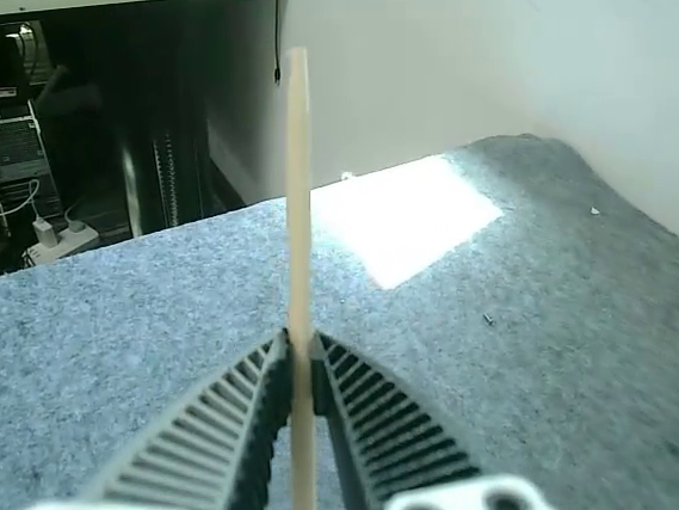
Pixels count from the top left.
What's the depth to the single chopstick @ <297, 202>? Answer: about 13.6 cm
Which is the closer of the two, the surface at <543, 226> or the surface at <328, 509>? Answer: the surface at <328, 509>
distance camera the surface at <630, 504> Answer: about 29.8 cm
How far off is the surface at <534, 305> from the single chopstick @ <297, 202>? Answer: about 28.7 cm
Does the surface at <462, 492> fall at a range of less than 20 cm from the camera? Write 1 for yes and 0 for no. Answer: 1
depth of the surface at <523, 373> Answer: about 34.2 cm
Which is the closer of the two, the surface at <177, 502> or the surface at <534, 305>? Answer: the surface at <177, 502>
